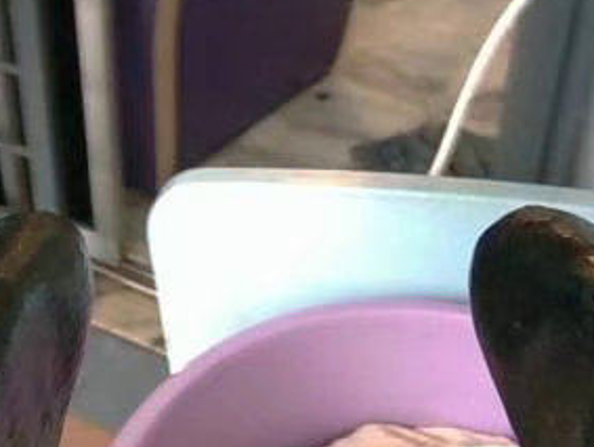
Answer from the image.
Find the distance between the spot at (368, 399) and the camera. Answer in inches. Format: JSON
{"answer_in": 20.4}
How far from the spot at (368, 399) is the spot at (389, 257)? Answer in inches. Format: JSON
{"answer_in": 3.4}
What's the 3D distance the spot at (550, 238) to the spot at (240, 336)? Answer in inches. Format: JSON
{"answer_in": 15.7}
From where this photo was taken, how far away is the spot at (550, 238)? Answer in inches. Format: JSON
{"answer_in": 3.6}
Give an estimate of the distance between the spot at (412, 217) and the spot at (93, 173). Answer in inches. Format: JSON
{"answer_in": 33.5}
